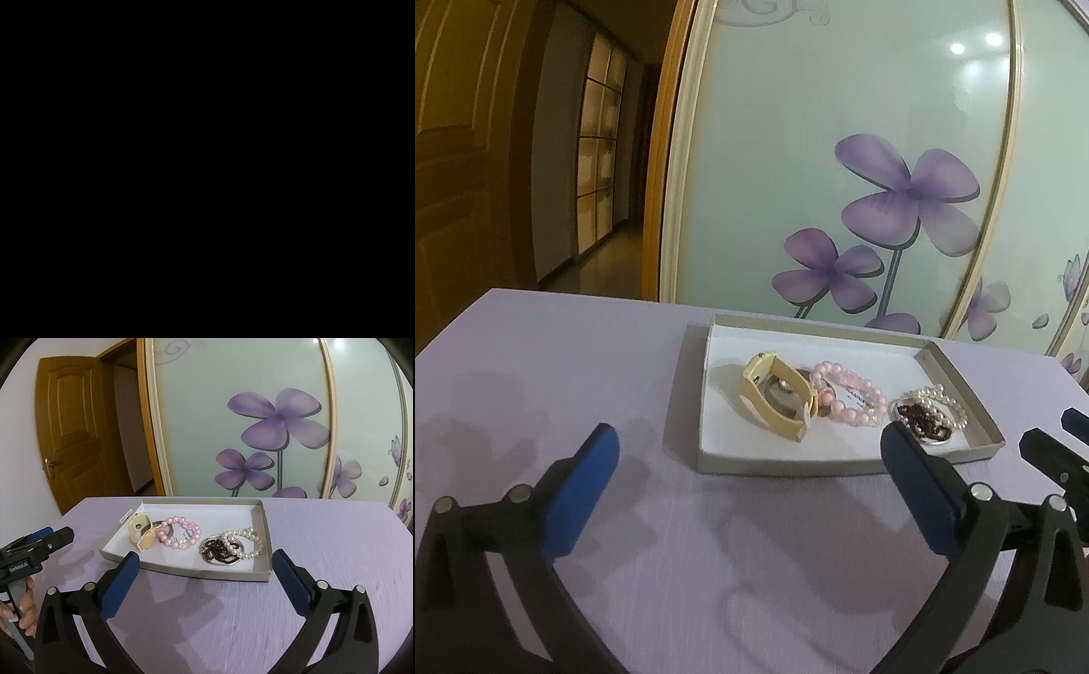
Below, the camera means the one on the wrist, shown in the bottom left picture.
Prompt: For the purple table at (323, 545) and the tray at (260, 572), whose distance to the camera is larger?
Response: The purple table.

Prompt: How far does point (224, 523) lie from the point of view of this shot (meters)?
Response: Roughly 0.315 meters.

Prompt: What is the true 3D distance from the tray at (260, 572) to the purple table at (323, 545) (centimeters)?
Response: Roughly 15.2 centimeters.

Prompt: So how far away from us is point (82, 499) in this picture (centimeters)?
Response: Roughly 111.2 centimeters.

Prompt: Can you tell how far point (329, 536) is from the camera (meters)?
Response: Roughly 0.240 meters.

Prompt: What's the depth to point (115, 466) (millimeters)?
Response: Roughly 1547 millimeters.

